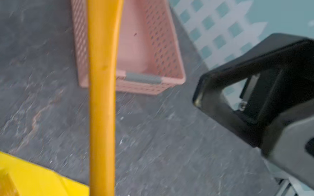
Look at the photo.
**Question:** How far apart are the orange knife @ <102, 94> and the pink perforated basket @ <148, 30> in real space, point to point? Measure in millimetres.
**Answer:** Approximately 566 mm.

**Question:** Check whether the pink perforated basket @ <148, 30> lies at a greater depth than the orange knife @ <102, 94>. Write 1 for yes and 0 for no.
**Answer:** 1

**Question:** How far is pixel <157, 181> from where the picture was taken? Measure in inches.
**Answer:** Its depth is about 18.7 in.

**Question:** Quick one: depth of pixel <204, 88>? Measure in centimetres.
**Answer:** Approximately 12.6 cm.

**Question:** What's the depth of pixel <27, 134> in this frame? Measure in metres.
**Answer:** 0.351 m or so.

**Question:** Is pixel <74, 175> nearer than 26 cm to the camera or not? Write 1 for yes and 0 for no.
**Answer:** 0

